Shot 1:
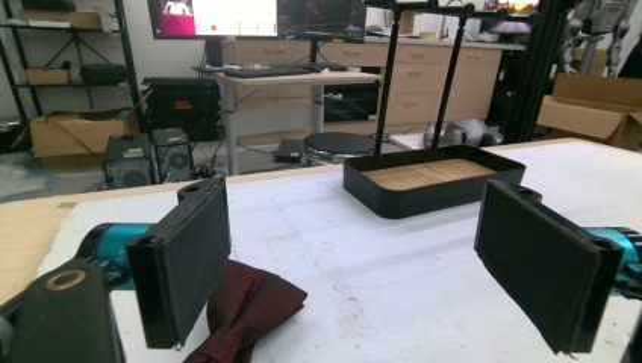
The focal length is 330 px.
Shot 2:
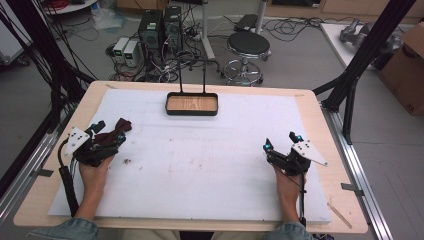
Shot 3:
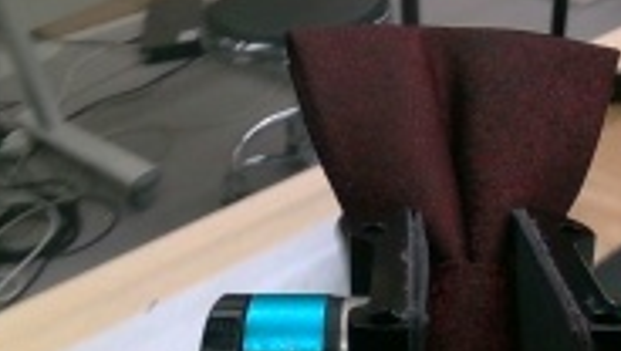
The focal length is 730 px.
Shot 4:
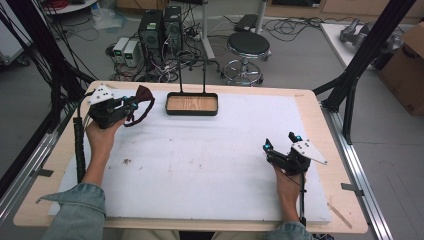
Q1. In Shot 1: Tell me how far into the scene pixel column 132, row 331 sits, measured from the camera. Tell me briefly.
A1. Around 0.18 metres.

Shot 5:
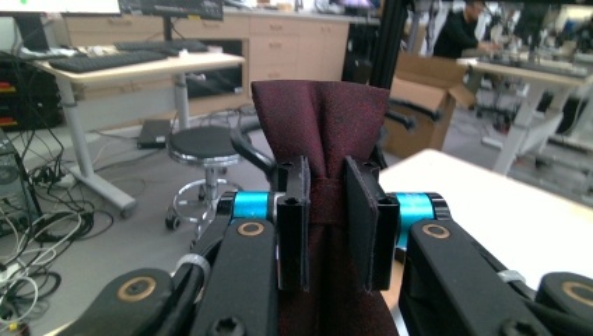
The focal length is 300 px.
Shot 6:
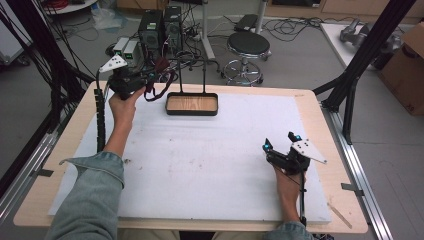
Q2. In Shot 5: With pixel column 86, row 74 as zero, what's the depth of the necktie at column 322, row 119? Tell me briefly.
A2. Estimated -0.89 metres.

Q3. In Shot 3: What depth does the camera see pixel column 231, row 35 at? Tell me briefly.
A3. Roughly 1.15 metres from the viewpoint.

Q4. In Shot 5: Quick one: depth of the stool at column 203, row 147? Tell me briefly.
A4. Approximately 1.08 metres.

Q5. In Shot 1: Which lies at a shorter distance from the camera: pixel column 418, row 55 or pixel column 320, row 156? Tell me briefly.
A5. I'd say pixel column 320, row 156.

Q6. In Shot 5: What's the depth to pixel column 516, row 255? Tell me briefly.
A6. About 0.38 metres from the camera.

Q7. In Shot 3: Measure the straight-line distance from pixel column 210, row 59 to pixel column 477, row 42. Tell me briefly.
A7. Estimated: 2.12 metres.

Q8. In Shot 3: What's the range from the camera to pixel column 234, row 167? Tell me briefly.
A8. Maybe 1.48 metres.

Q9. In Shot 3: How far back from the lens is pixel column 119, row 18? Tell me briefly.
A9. About 2.55 metres.

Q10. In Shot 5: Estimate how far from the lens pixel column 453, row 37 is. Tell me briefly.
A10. About 3.29 metres from the camera.

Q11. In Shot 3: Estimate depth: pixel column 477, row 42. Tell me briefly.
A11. About 0.12 metres from the camera.

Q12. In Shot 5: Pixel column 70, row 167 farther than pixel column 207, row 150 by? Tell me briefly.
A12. Estimated 0.54 metres.

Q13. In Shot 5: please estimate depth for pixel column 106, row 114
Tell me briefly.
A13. Somewhere near 1.52 metres.

